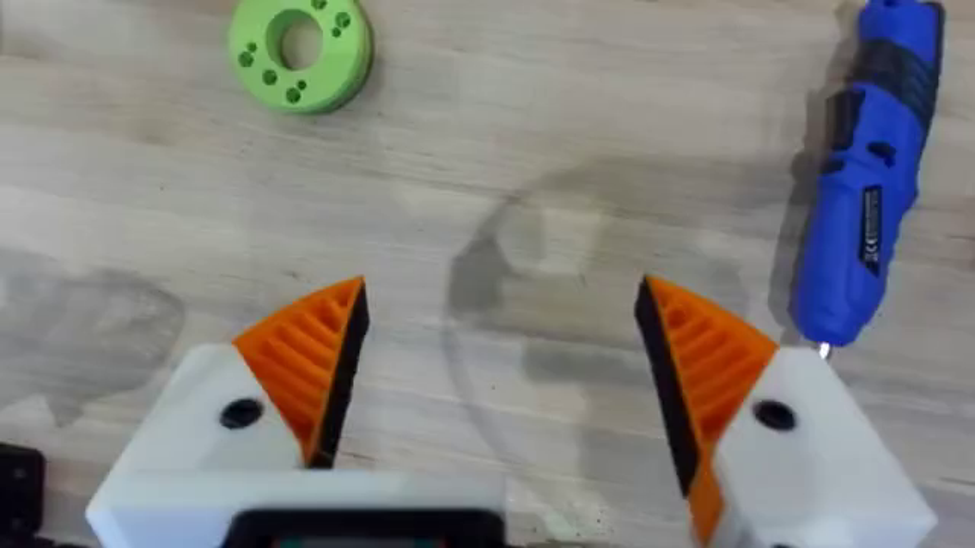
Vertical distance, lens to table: 14.9 inches.
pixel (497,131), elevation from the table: 0.0 inches.
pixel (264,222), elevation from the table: 0.0 inches.
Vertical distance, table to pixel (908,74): 1.5 inches.
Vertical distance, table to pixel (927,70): 1.4 inches.
